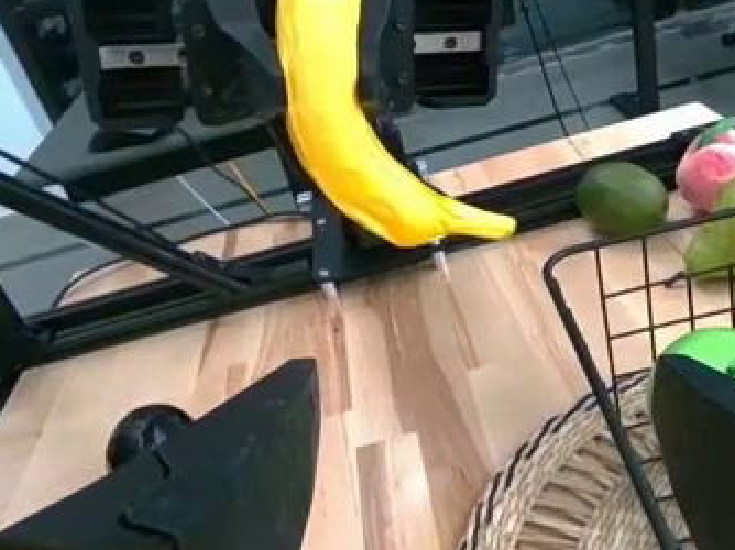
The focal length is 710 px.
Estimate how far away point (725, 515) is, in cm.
8.5
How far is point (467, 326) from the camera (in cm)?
57.8
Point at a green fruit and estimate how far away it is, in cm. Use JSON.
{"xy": [623, 199], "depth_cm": 60.9}
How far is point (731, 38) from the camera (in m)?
3.475
